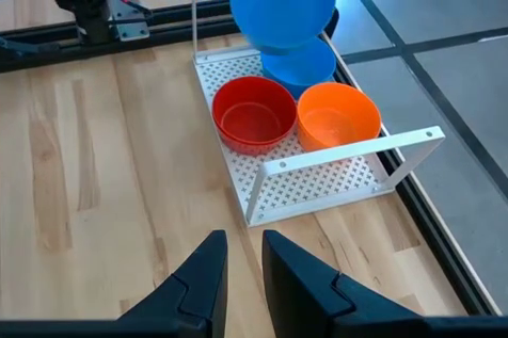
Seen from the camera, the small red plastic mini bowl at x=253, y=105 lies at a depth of 538 millimetres.
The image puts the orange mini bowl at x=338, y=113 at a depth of 534 millimetres.
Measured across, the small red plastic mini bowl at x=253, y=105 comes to 115 millimetres.
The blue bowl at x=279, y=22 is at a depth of 440 millimetres.
